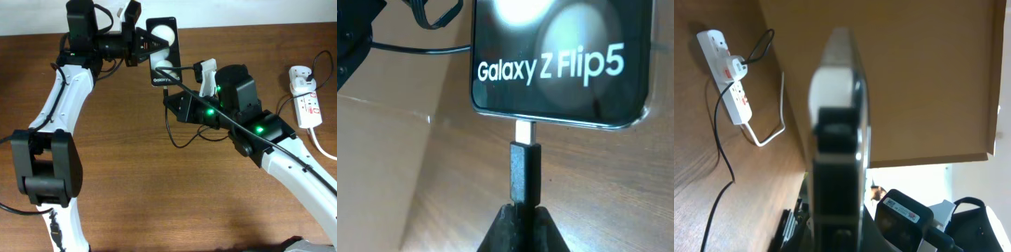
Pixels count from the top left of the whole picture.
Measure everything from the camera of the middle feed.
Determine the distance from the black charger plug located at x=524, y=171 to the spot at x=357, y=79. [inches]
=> about 31.6 in
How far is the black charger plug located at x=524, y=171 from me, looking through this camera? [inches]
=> about 3.5 in
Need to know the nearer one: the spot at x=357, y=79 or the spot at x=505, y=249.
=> the spot at x=505, y=249
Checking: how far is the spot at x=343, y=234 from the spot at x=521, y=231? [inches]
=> about 35.2 in
